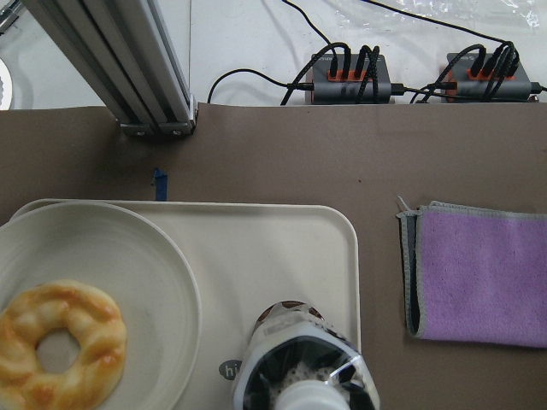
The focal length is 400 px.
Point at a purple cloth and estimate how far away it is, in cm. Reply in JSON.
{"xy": [481, 258], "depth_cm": 35.0}
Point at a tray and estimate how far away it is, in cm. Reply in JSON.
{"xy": [255, 256], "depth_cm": 35.3}
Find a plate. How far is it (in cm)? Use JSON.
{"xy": [101, 245], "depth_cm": 34.0}
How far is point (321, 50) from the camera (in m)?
0.433
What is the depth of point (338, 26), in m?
0.533
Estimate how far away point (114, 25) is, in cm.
22.5
